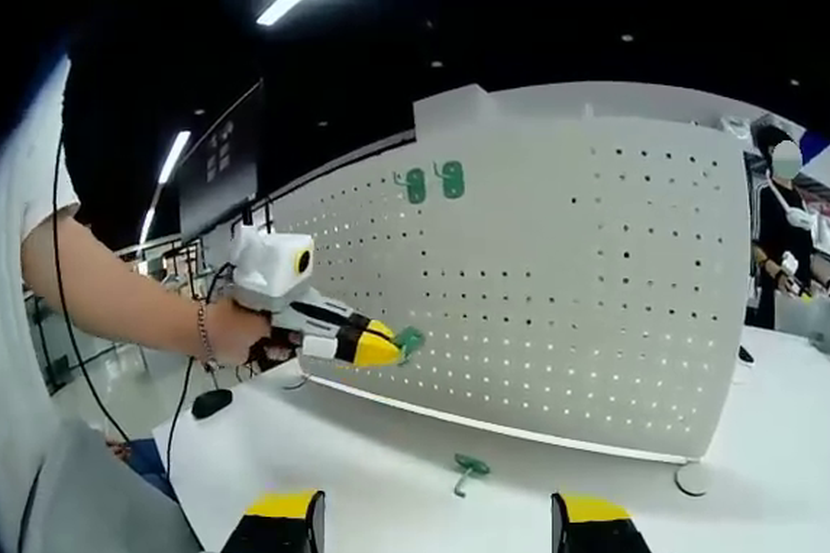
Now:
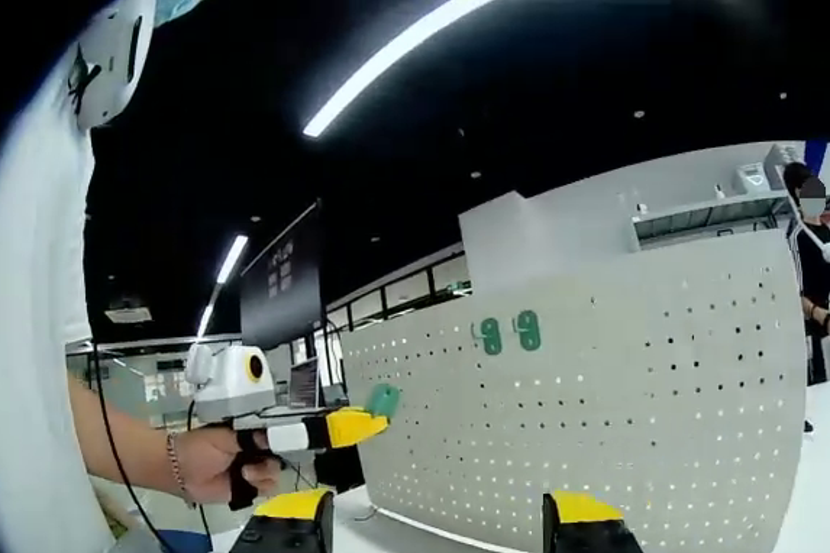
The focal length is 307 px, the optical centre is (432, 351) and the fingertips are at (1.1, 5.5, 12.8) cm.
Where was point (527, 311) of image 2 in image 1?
[453, 162]
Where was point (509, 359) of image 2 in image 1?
[432, 208]
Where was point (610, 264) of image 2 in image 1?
[545, 128]
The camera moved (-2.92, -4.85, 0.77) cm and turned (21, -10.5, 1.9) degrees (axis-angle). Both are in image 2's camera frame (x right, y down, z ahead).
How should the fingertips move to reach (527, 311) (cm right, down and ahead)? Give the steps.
In image 1: (453, 162)
Lens distortion: too large to triangulate
Depth by eye ~ 33.5 cm
Right of the camera ~ 10.8 cm
Down from the camera ~ -4.5 cm
Offset = (right, down, depth) - fingertips = (10.8, -4.5, 33.5) - (1.1, 5.5, 12.8) = (9.7, -10.0, 20.7) cm
Between the fingers? no
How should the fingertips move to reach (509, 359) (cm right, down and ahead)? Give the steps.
In image 1: (432, 208)
Lens distortion: too large to triangulate
Depth by eye ~ 35.7 cm
Right of the camera = (x - centre x) * depth / focal length = (509 - 432) * 35.7 / 307 = 9.0 cm
Down from the camera = (y - centre y) * depth / focal length = (359 - 351) * 35.7 / 307 = 0.9 cm
Offset = (right, down, depth) - fingertips = (9.0, 0.9, 35.7) - (1.1, 5.5, 12.8) = (7.9, -4.6, 22.9) cm
Between the fingers? no
